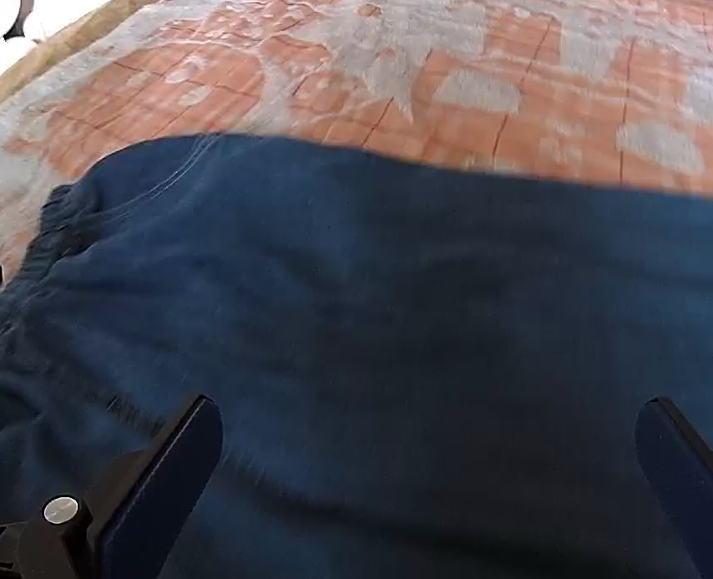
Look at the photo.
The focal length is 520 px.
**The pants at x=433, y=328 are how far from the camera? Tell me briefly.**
The pants at x=433, y=328 are at a depth of 197 mm.

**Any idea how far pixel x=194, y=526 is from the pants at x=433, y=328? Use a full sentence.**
The vector from pixel x=194, y=526 to the pants at x=433, y=328 has a length of 117 mm.

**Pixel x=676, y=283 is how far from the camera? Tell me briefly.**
The photo places pixel x=676, y=283 at a depth of 197 mm.

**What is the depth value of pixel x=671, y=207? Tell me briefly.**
The depth at pixel x=671, y=207 is 223 mm.

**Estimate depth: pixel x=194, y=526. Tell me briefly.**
The distance between the lens and pixel x=194, y=526 is 159 mm.

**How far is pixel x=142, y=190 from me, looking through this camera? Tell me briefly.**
The depth of pixel x=142, y=190 is 258 mm.

